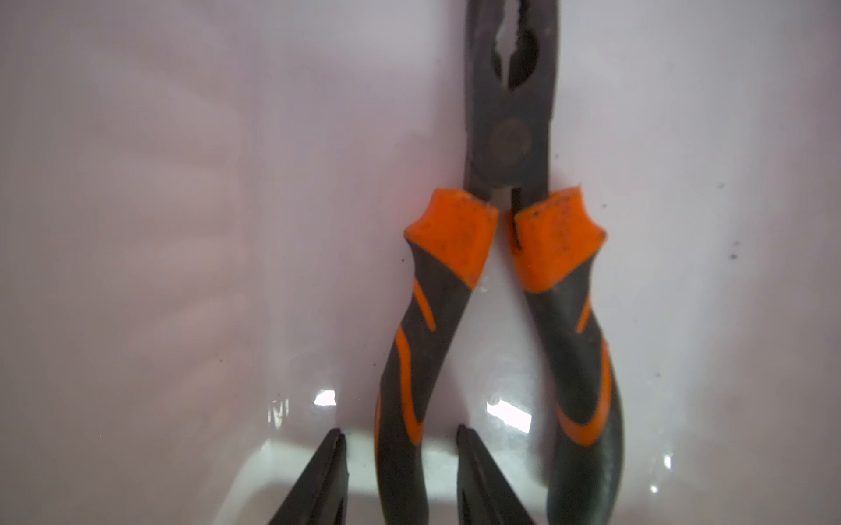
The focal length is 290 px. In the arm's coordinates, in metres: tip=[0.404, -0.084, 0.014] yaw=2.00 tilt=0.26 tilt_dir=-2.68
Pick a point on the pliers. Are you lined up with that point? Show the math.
Pliers: at (556, 237)
Spot straight below the gripper: (410, 438)
Error right in the picture ≈ 0.032 m
Error up in the picture ≈ 0.062 m
Picture right, in the arm's axes = (cos(yaw), sin(yaw)) = (cos(2.00), sin(2.00)) = (-0.416, 0.909)
Picture up, in the arm's axes = (-sin(yaw), cos(yaw)) = (-0.909, -0.416)
Move = error right · picture right + error up · picture up = 0.032 · (-0.416, 0.909) + 0.062 · (-0.909, -0.416) = (-0.070, 0.003) m
Target = tip + move = (0.404, -0.084) + (-0.070, 0.003) = (0.334, -0.081) m
Length of the move = √((-0.070)² + 0.003²) = 0.070 m
Lined up (within 0.02 m)? 0.070 ≥ 0.02, so no
